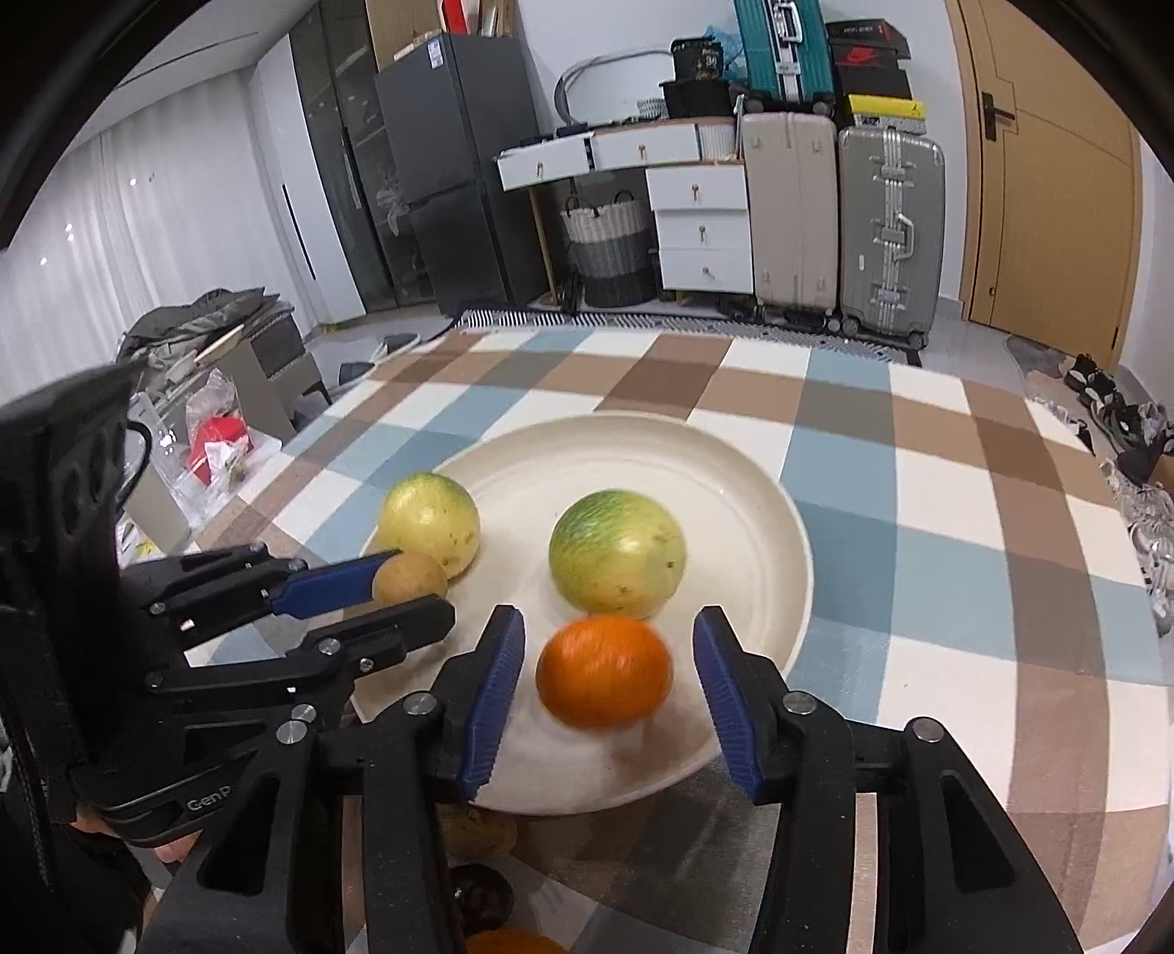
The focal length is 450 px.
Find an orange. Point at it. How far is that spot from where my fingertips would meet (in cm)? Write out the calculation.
Where the fingertips would meet: at (612, 632), depth ≈ 12.9 cm
Orange: at (605, 670), depth ≈ 11.8 cm
Forward = object depth − fingertip depth = 11.8 − 12.9 = -1.1 cm
Right of the fingertips ≈ -0.2 cm
Down from the fingertips ≈ 0.8 cm
Total distance = √(forward² + right² + down²) = √((-1.1)² + (-0.2)² + 0.8²) = 1.4 cm
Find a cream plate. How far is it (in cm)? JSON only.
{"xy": [763, 507], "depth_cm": 18.4}
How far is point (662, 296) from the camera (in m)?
1.66
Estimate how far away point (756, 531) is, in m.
0.18
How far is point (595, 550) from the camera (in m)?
0.15
